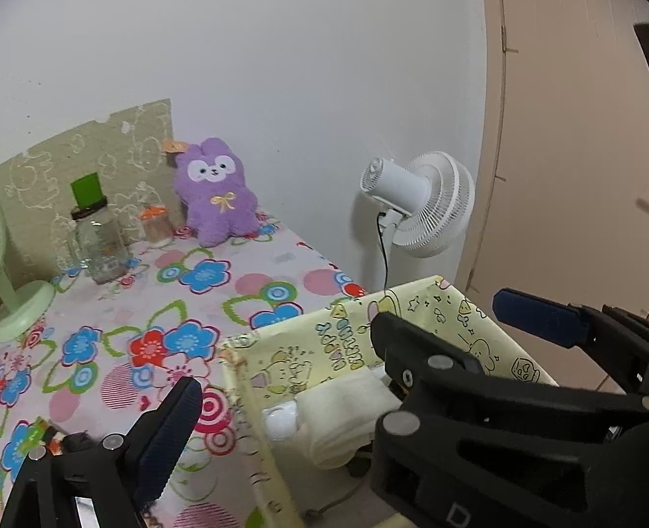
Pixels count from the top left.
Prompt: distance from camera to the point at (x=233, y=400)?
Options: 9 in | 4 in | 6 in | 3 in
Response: 6 in

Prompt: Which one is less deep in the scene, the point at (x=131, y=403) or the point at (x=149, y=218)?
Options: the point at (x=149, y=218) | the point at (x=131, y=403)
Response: the point at (x=131, y=403)

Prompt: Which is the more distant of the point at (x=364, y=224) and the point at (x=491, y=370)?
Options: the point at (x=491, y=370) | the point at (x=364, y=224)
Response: the point at (x=364, y=224)

